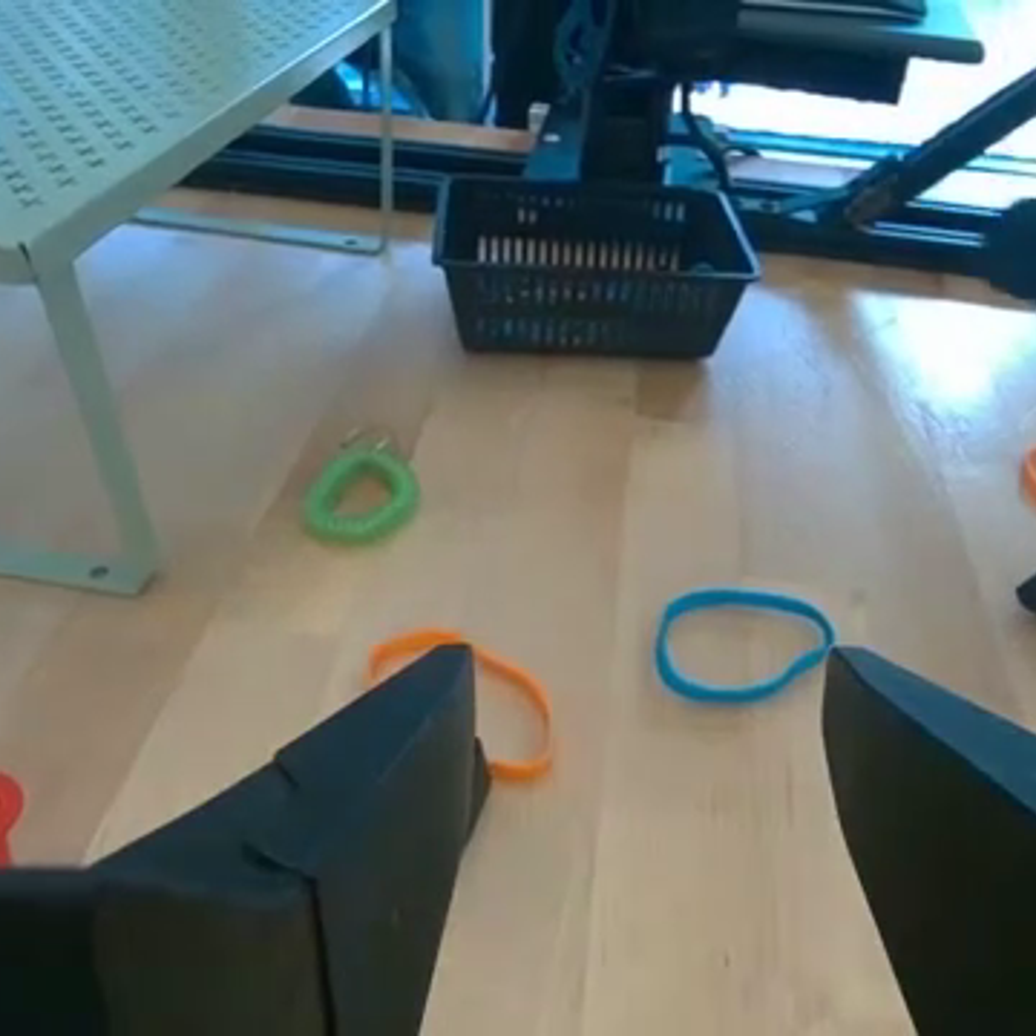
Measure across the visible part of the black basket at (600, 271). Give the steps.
Actual size ≈ 14.8 cm
Edges: (437, 262), (756, 276)
Apparent size = sqrt((756 - 437)^2 + (276 - 262)^2) = 319 px
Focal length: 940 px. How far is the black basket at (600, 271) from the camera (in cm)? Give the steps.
Depth = focal length * actual size / apparent size = 940 * 14.8 / 319 = 43.6 cm
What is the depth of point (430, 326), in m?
0.488
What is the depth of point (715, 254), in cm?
50.0
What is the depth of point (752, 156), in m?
0.664
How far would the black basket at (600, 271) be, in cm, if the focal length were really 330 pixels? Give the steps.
Depth = focal length * actual size / apparent size = 330 * 14.8 / 319 = 15.3 cm
